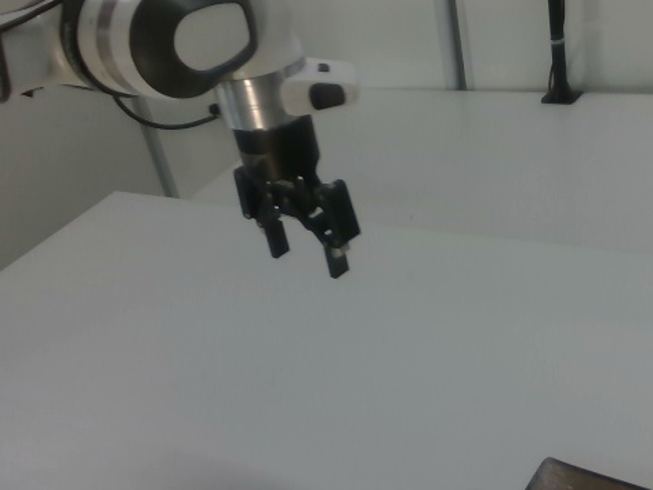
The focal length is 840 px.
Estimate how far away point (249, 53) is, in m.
0.699
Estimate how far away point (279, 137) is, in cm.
76.6
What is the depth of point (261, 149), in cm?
77.2
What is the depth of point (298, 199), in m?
0.810
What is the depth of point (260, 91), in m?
0.736
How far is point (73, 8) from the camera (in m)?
0.683
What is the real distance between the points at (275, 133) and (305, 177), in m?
0.052
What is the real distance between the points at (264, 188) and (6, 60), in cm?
26.7
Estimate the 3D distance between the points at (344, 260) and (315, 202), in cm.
6.4
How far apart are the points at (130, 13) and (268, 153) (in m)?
0.184
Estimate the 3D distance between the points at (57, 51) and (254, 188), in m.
0.245
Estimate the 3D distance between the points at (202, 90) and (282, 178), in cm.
13.1
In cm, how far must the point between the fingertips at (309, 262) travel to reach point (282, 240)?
4.6
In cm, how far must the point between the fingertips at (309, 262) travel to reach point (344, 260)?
5.9
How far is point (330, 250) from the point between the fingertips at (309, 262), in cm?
5.9
